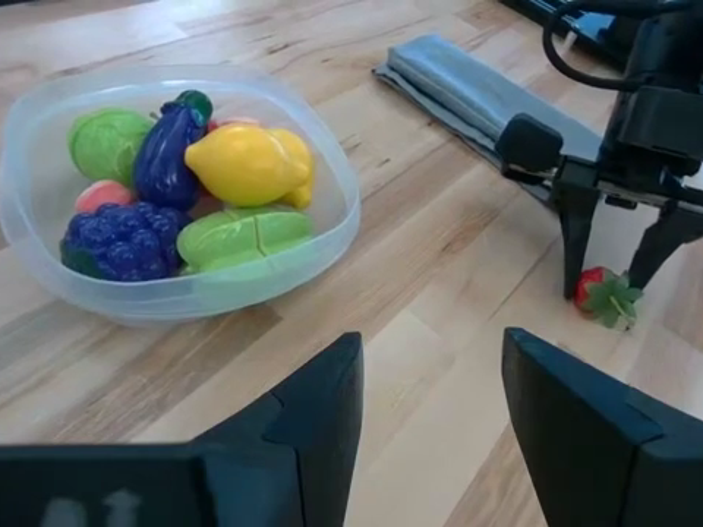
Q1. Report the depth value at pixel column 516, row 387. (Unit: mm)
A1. 92 mm

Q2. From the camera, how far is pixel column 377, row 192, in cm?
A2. 35.0 cm

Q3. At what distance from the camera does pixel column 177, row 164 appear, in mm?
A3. 255 mm

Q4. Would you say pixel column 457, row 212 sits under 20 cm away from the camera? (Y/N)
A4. N

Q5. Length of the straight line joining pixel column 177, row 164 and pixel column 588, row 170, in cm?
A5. 25.3 cm

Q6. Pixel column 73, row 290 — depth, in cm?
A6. 21.0 cm

